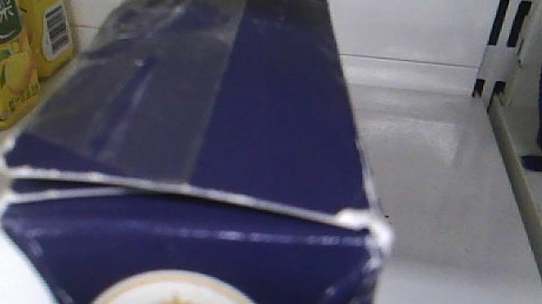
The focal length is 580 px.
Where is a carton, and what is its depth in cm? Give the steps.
Location: (193, 210)
Edge pixels: (21, 250), (366, 168)
Size in pixels = √((366 − 21)² + (250 − 168)²) = 355 px
Physical size ≈ 3.8 cm
Distance = focal length × physical size / size in pixels = 580 × 3.8 / 355 = 6.2 cm
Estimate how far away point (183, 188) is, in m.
0.059
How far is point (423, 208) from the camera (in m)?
0.263
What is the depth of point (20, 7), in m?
0.317
